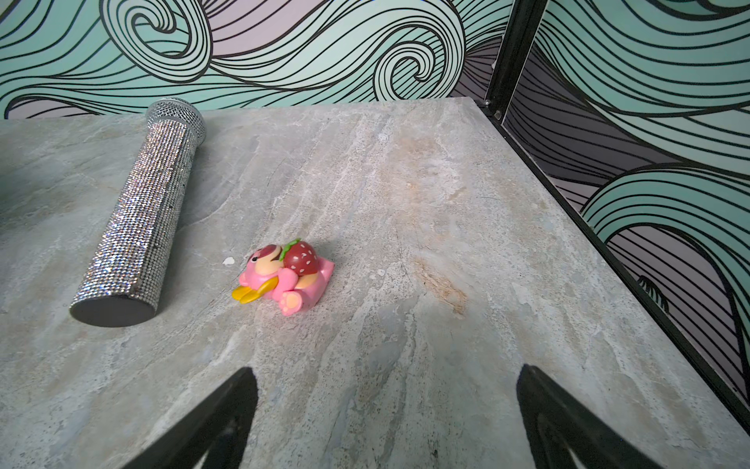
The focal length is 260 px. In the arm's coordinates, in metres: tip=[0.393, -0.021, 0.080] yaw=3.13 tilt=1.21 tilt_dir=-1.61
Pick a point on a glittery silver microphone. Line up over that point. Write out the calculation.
Glittery silver microphone: pixel (115, 300)
Spot straight below the gripper: (370, 423)
Error right in the picture ≈ -0.160 m
Error up in the picture ≈ 0.052 m
Picture right, in the arm's axes = (cos(yaw), sin(yaw)) = (cos(3.13), sin(3.13)) = (-1.000, 0.012)
Picture up, in the arm's axes = (-sin(yaw), cos(yaw)) = (-0.012, -1.000)
Move = error right × picture right + error up × picture up = -0.160 × (-1.000, 0.012) + 0.052 × (-0.012, -1.000) = (0.159, -0.054) m
Target = tip + move = (0.393, -0.021) + (0.159, -0.054) = (0.552, -0.075) m
Length of the move = √(0.159² + (-0.054)²) = 0.168 m
Lined up to begin with (within 0.02 m)? 0.168 ≥ 0.02, so no
